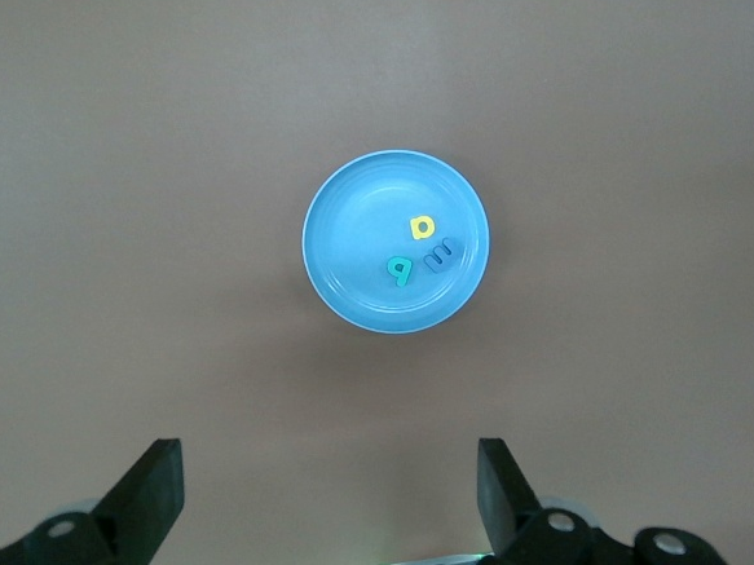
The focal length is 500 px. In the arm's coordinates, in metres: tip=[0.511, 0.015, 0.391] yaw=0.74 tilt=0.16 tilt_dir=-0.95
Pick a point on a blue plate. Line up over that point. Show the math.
Blue plate: pixel (395, 234)
Going straight down, the gripper lands at: (360, 231)
Offset right in the picture ≈ 0.038 m
Offset up in the picture ≈ -0.005 m
Picture right, in the arm's axes = (cos(yaw), sin(yaw)) = (cos(0.74), sin(0.74)) = (0.738, 0.674)
Picture up, in the arm's axes = (-sin(yaw), cos(yaw)) = (-0.674, 0.738)
Move = offset right × picture right + offset up × picture up = 0.038 × (0.738, 0.674) + (-0.005) × (-0.674, 0.738) = (0.031, 0.022) m
Target = tip + move = (0.511, 0.015) + (0.031, 0.022) = (0.542, 0.037) m
Distance to move = √(0.031² + 0.022²) = 0.038 m
Lined up already (within 0.02 m)? 0.038 ≥ 0.02, so no
